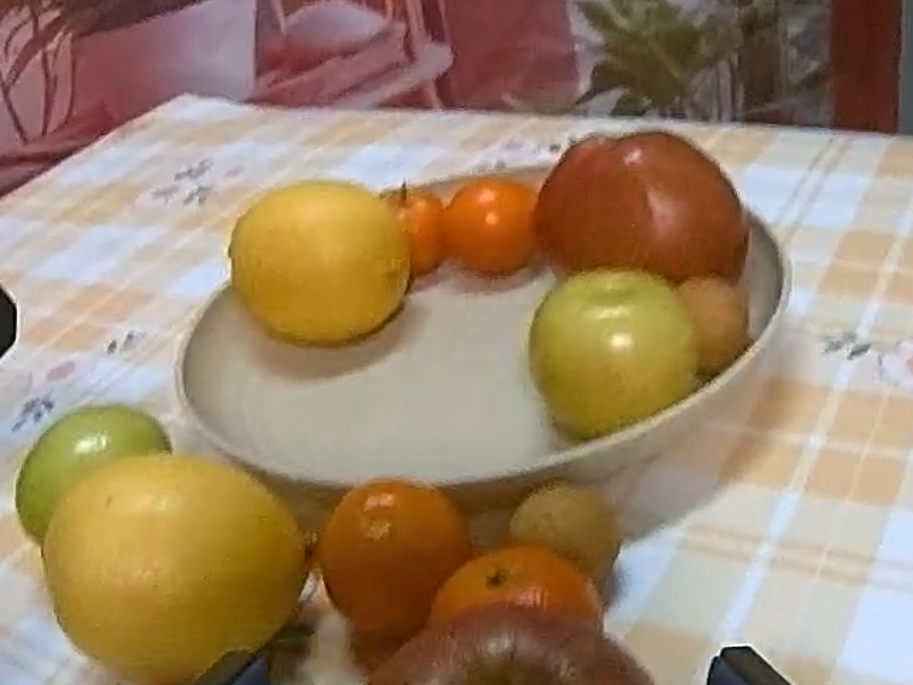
What gripper opening do I need for the lemon @ (321, 257)? It measures about 6.2 cm.
I'm wondering whether the green apple @ (612, 334) is less wide than 3 cm. (Y/N) N
Based on this photo, what's the distance between the plate @ (432, 398) and the lemon @ (321, 257)? 6.0 cm or so.
